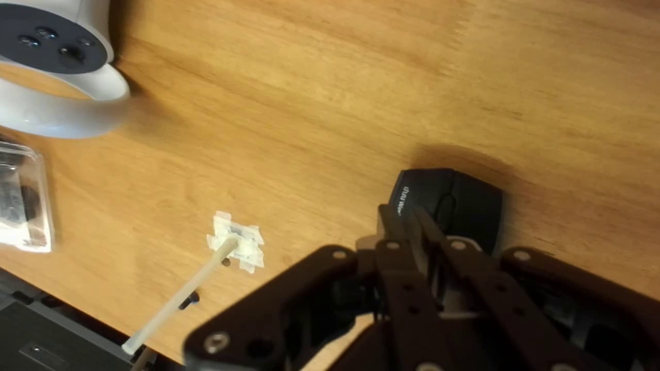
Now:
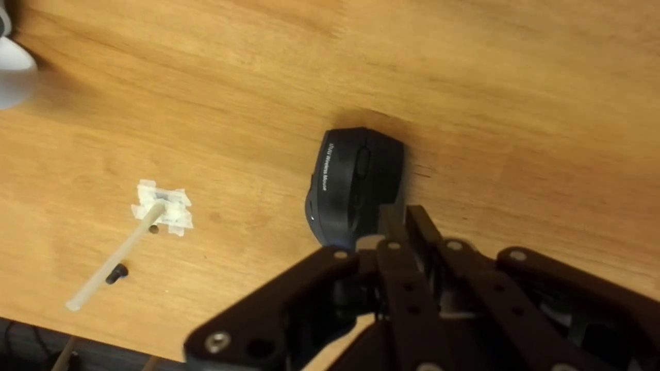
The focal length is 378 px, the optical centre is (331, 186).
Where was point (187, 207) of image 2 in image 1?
[260, 245]
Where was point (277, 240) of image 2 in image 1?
hidden
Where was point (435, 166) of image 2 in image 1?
[561, 241]
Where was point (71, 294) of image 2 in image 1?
[148, 309]
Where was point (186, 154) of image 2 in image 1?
[263, 191]
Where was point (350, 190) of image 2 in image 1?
hidden
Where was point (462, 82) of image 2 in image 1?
[615, 139]
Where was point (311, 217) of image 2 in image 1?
hidden
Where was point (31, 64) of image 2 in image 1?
[125, 90]
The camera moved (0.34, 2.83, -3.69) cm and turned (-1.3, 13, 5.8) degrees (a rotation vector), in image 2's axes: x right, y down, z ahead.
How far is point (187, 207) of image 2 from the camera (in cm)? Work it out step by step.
Same point in image 1: (260, 245)
Lens distortion: small
Without the rotation = (260, 245) rotated by (1.3, -13, -5.8) degrees = (173, 252)
Disparity in y = 252 - 207 = 45 px
Pixels from centre = 252 - 186 = 66 px
Depth = (focal length * move down - pixels from centre * move ahead) / disparity = (378 * 2.83 - 66 * (-3.69)) / 45 = (1069.74 - (-243.54)) / 45 = 1313.28 / 45 = 29.2 cm
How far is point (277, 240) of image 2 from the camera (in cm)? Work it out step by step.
Same point in image 1: hidden, so can't triangulate
Depth ≈ 30.1 cm
